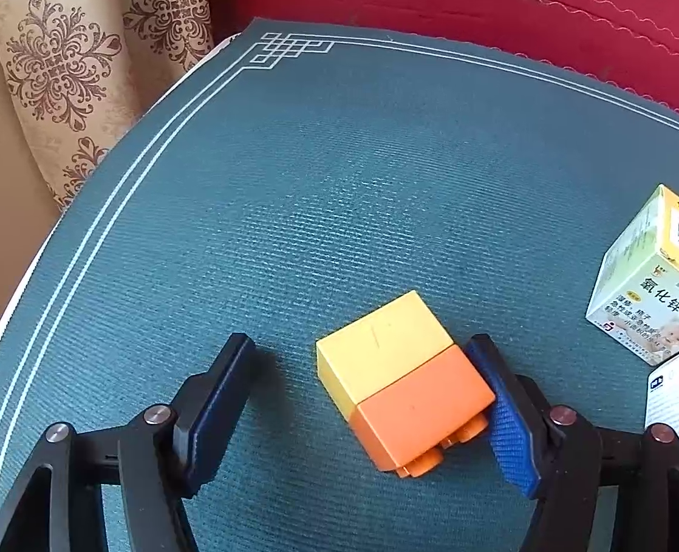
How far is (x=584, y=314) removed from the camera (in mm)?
133

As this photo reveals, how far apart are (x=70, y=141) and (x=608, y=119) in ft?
1.637

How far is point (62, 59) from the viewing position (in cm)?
22.2

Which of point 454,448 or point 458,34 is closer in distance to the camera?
point 454,448

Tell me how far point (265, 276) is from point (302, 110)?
12.3cm

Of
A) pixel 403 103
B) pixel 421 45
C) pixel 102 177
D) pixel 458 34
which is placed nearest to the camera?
pixel 102 177

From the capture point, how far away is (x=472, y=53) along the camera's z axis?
28.3 centimetres

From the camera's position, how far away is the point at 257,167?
183 millimetres

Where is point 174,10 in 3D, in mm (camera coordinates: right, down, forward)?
(-171, -260, 277)

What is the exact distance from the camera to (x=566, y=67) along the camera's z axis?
0.326 meters

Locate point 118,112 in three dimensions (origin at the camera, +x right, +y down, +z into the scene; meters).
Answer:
(-0.208, -0.147, 0.280)

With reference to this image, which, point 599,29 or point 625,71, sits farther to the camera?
point 625,71

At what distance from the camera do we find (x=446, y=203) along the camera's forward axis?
17.0 cm

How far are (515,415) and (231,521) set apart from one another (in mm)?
87

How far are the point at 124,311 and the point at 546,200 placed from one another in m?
0.207

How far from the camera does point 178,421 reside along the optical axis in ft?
0.237

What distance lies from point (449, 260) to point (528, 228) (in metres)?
0.048

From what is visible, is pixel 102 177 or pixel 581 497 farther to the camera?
pixel 102 177

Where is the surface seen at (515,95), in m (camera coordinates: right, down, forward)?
(0.135, -0.137, 0.240)

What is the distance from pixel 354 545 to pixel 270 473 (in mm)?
34

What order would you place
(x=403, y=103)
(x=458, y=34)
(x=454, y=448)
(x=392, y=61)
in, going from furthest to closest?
(x=458, y=34)
(x=392, y=61)
(x=403, y=103)
(x=454, y=448)

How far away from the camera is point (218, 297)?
14.0 centimetres

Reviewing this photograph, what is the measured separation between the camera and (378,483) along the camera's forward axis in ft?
0.335
